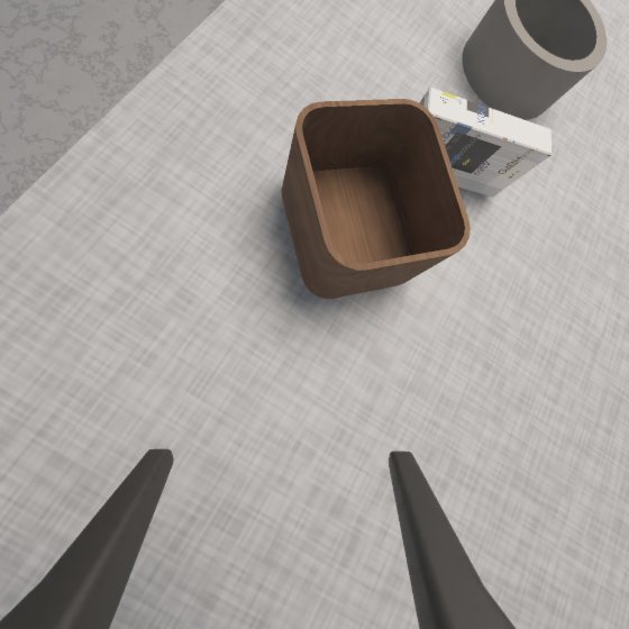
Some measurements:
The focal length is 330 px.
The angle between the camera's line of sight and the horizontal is 73 degrees.
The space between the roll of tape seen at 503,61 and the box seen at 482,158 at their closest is 0.065m.
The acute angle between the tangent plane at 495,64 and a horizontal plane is 90 degrees.
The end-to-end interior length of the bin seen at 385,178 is 0.089m.
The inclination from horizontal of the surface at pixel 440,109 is 1 degree.
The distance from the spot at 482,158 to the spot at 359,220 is 0.095m.
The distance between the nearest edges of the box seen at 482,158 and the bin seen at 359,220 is 0.007m.
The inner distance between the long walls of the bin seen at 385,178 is 0.079m.
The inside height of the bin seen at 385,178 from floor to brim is 0.058m.
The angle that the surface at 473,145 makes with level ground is 90 degrees.
